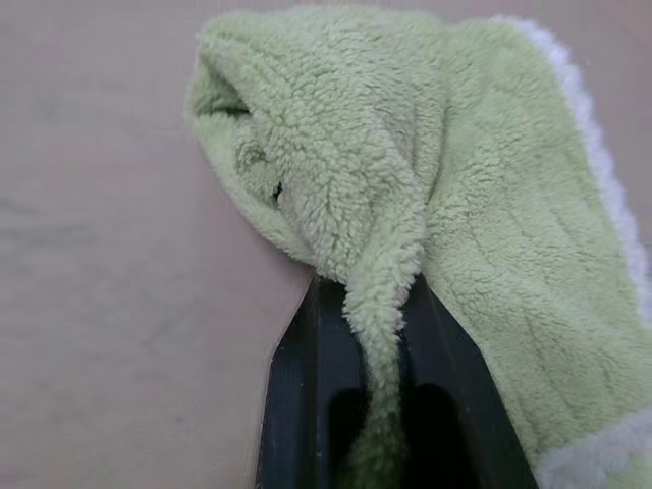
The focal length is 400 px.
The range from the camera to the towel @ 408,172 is 75 millimeters.
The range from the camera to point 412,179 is 75 millimeters.
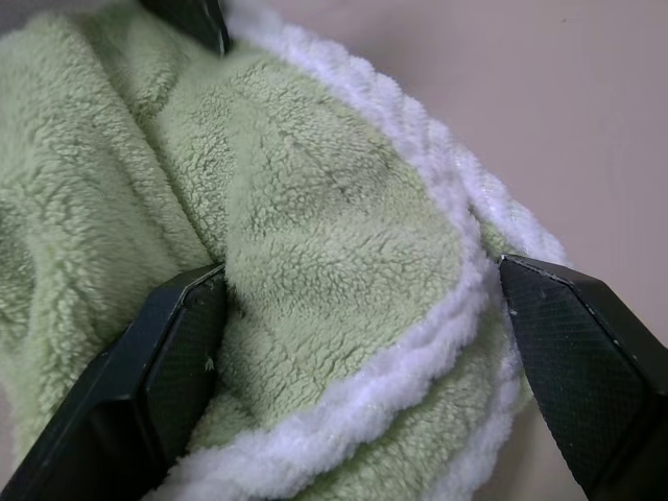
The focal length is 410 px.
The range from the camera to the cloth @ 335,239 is 85 millimeters.
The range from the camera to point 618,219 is 134 millimeters.
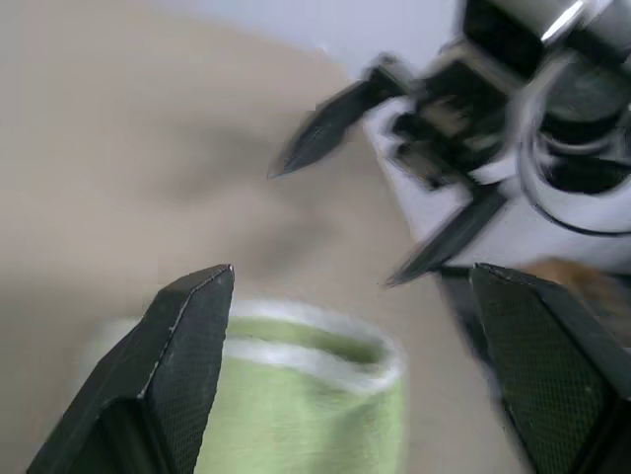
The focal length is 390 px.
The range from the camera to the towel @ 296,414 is 193 millimeters.
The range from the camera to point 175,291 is 78 millimeters.
